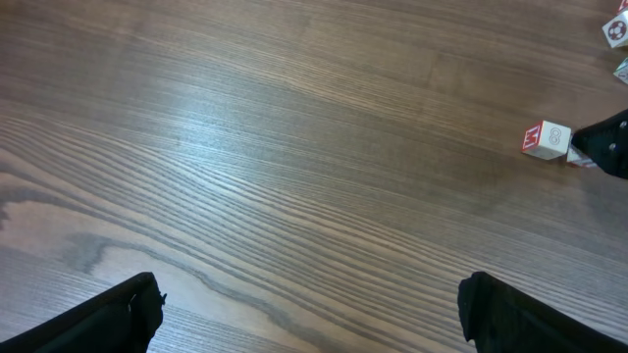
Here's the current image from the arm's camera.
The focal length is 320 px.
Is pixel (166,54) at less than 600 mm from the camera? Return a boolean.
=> True
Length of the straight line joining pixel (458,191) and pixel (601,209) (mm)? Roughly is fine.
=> Approximately 158 mm.
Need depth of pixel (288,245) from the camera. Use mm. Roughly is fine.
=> Approximately 341 mm.
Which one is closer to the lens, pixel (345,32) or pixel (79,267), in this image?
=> Pixel (79,267).
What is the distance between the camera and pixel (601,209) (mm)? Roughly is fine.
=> Approximately 347 mm.
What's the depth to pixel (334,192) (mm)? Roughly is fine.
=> Approximately 353 mm.
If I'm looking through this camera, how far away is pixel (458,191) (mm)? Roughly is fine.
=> Approximately 353 mm.
